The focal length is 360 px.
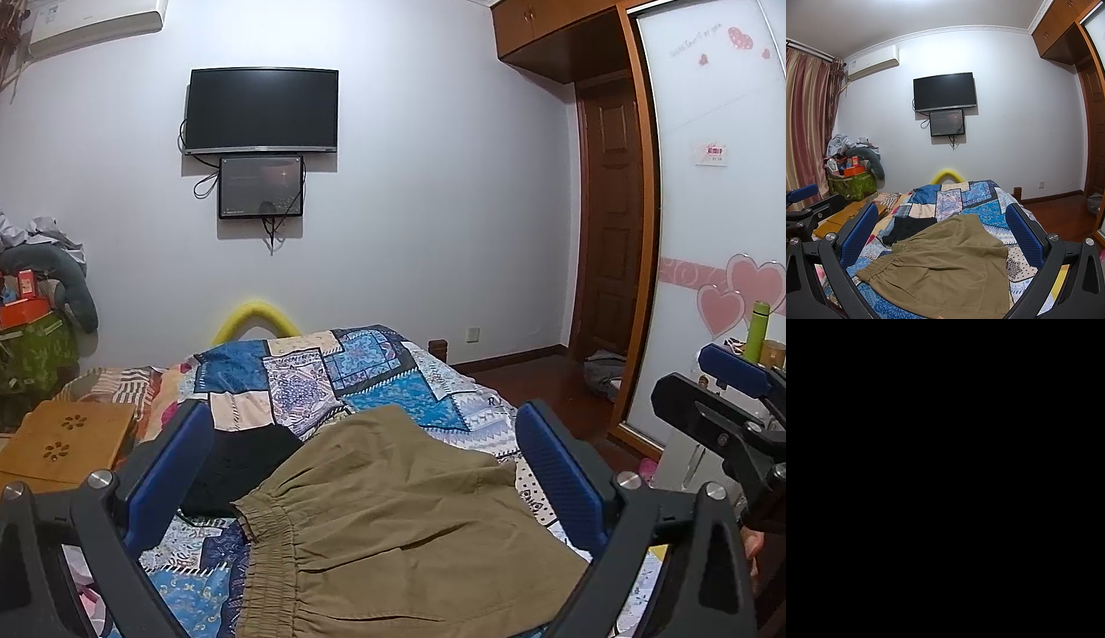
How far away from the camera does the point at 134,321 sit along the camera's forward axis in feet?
4.864

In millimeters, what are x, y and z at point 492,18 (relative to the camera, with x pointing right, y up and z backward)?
(728, 2004, -1750)

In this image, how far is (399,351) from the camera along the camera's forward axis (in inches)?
40.43

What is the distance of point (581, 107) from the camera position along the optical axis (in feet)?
6.728

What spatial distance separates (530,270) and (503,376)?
0.734 meters

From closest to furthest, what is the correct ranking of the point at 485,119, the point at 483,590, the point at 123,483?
the point at 123,483
the point at 483,590
the point at 485,119

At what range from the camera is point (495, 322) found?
2325mm

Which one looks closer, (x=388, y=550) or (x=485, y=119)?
(x=388, y=550)

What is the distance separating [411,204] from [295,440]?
4.916 feet

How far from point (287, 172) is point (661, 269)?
172.9 cm

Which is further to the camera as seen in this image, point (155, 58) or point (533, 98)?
point (533, 98)

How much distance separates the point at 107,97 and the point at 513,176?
2413 mm

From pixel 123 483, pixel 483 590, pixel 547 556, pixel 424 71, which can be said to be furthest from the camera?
pixel 424 71

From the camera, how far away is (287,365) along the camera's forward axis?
0.976m

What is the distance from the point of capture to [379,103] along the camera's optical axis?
5.485 feet

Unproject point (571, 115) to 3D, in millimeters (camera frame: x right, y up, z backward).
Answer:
(1376, 1489, -2156)

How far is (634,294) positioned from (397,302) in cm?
154.0

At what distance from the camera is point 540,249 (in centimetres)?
233.2

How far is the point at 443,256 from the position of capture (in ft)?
6.709

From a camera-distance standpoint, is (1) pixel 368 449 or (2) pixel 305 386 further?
(2) pixel 305 386

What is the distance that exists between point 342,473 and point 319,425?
9.58 inches

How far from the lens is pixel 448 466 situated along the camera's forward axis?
1.757 feet

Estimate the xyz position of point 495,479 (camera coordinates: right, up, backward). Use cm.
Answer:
(15.7, -24.1, -49.1)
